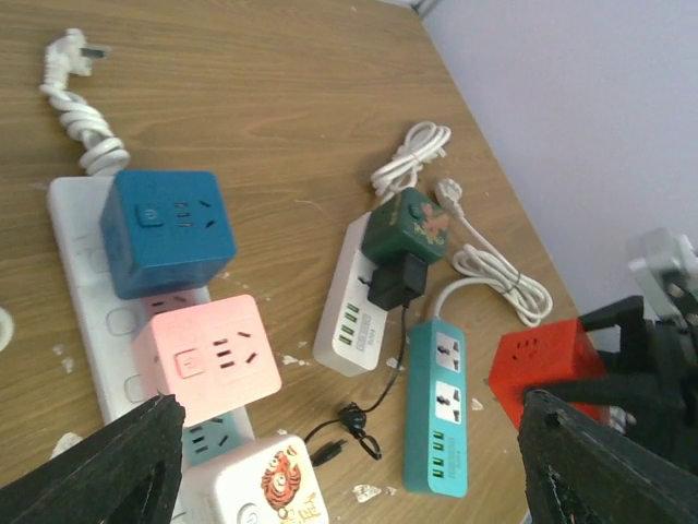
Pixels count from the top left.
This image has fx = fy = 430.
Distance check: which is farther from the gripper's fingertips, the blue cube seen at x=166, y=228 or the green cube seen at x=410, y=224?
green cube
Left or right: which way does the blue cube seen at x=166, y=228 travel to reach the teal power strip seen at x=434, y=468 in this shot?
right
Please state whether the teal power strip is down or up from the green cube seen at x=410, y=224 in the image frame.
down
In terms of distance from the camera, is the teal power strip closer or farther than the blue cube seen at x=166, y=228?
farther
